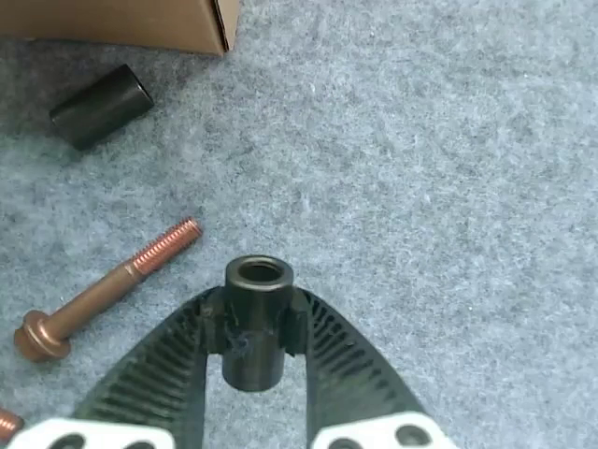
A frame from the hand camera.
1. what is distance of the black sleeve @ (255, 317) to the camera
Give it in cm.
10.8 cm
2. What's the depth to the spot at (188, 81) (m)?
0.167 m
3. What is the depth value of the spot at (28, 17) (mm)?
148 mm
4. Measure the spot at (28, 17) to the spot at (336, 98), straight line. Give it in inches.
4.5 in
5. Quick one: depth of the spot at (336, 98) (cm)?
16.7 cm
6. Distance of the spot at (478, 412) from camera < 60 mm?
no
